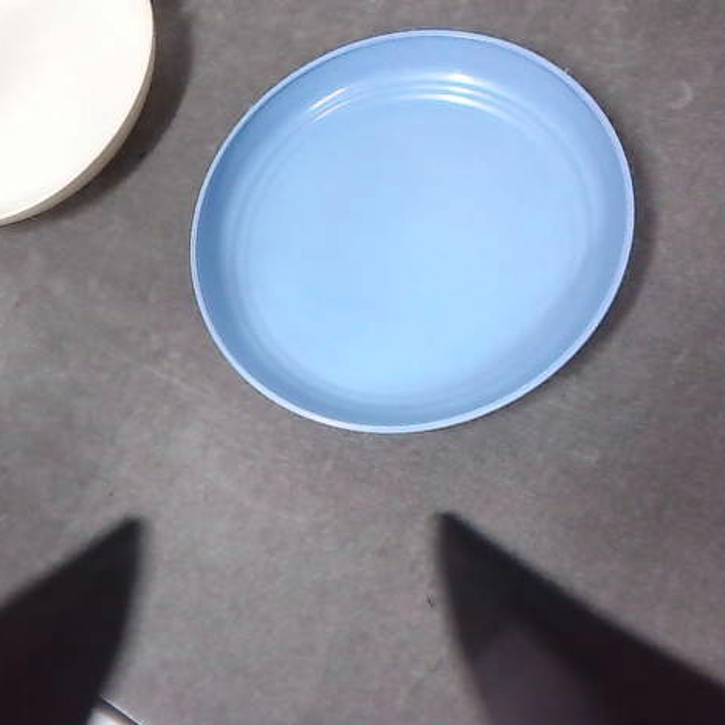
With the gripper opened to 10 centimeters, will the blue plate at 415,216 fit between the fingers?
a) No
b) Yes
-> a)
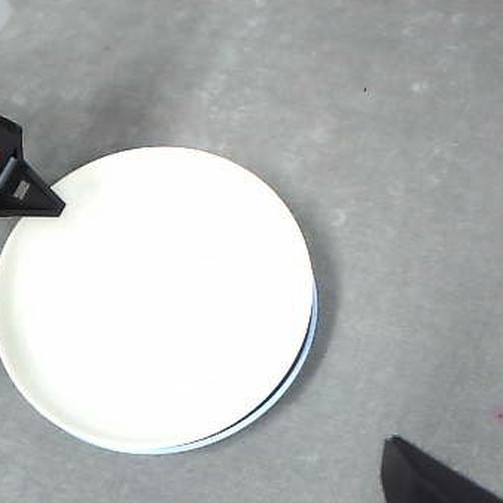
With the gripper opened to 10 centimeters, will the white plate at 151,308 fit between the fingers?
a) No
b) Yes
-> a)
